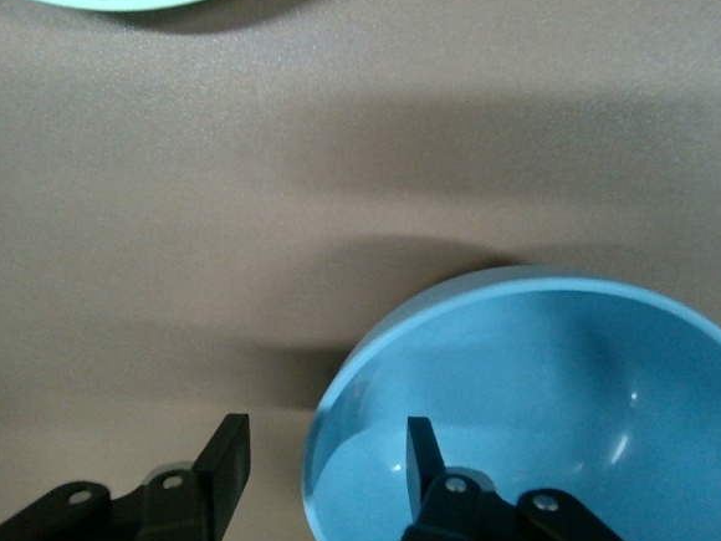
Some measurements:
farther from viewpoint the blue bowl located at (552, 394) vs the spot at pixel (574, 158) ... blue bowl located at (552, 394)
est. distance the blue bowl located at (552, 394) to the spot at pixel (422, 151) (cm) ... 10.6
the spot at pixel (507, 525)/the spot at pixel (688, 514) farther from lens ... spot at pixel (688, 514)
